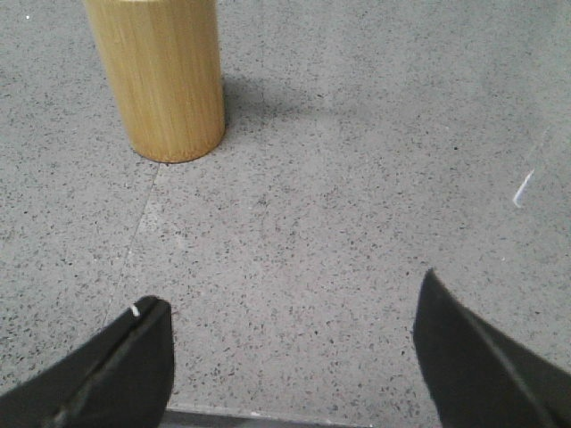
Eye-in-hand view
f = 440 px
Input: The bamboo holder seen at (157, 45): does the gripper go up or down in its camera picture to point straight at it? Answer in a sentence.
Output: To point straight at the bamboo holder seen at (157, 45), the robot's hand shifts in its camera picture up.
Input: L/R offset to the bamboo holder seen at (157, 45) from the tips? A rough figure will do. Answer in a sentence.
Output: The lateral move that lines the hand up with the bamboo holder seen at (157, 45) is 0.08 m to the left.
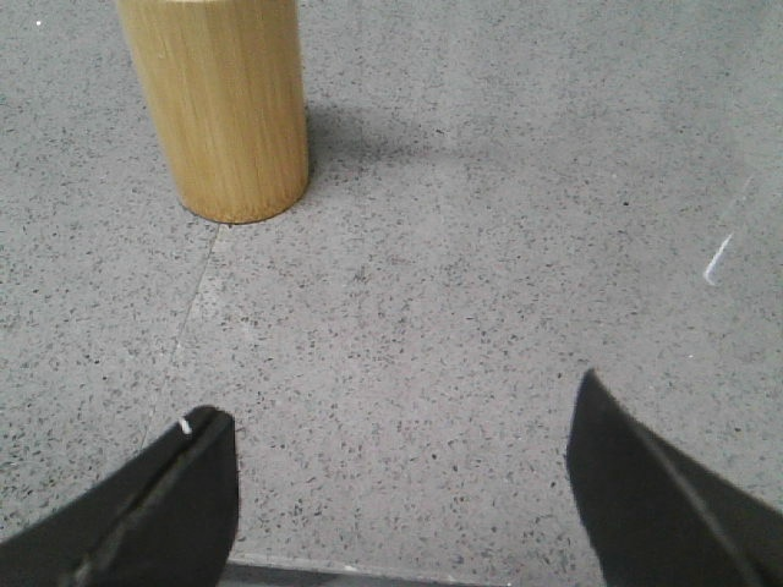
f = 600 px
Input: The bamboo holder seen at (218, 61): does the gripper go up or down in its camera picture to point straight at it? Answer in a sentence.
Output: To point straight at the bamboo holder seen at (218, 61), the robot's hand shifts in its camera picture up.
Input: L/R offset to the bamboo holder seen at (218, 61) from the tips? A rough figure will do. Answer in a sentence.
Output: The lateral move that lines the hand up with the bamboo holder seen at (218, 61) is 0.08 m to the left.
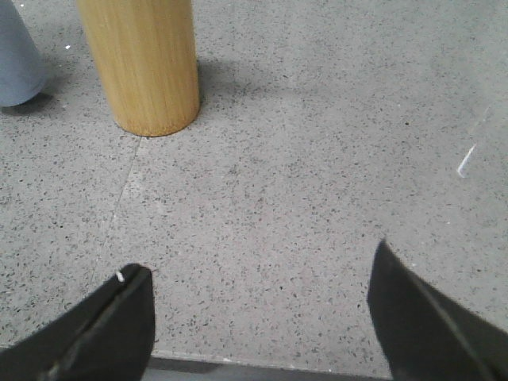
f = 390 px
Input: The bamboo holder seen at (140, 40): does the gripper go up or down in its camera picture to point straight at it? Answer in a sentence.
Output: To point straight at the bamboo holder seen at (140, 40), the robot's hand shifts in its camera picture up.
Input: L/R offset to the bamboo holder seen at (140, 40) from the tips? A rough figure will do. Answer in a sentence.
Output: The lateral move that lines the hand up with the bamboo holder seen at (140, 40) is 0.08 m to the left.
